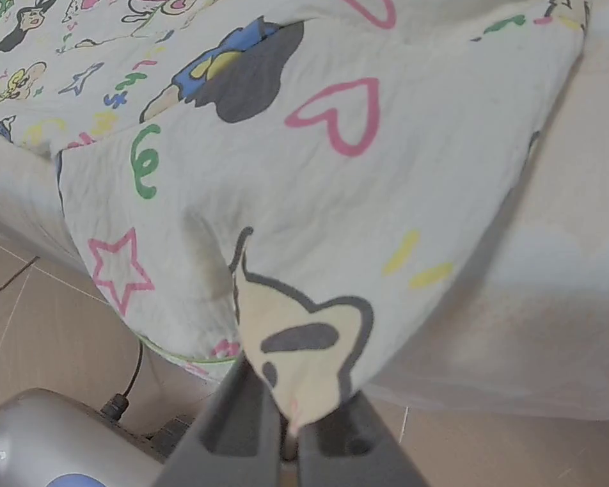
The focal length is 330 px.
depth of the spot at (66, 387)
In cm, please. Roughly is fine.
53 cm

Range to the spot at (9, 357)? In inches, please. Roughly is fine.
22 in

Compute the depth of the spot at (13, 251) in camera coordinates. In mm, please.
680 mm

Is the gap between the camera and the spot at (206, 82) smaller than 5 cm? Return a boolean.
False

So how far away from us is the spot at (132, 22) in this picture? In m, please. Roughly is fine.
0.12 m

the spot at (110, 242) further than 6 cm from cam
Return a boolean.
True

